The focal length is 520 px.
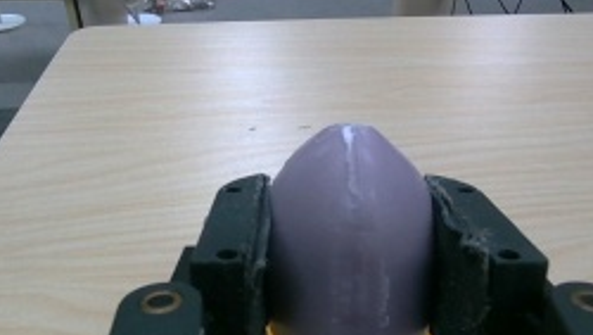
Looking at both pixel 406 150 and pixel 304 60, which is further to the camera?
pixel 304 60

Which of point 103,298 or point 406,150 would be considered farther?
point 406,150

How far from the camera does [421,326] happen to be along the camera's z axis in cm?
8.9

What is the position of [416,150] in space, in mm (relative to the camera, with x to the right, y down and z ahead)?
(73, -10, 314)

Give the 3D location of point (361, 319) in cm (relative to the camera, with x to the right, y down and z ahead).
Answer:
(1.0, 2.4, 8.0)

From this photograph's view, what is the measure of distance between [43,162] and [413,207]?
10.36 inches

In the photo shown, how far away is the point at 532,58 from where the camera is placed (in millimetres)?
444

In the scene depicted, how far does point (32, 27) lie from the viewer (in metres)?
2.017

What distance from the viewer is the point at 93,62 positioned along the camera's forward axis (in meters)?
0.406

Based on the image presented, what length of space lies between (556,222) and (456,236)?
8.33 inches

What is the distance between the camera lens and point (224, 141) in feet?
1.039

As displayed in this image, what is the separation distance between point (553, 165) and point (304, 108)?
0.162 meters

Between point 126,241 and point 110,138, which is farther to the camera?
point 110,138

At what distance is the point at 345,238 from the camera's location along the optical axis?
0.080 m

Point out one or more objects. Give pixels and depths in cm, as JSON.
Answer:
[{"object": "smooth purple egg", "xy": [347, 262], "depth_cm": 7.9}]

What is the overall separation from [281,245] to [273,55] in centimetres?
35.8

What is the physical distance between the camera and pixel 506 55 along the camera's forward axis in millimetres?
445

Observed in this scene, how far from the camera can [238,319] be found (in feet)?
0.244
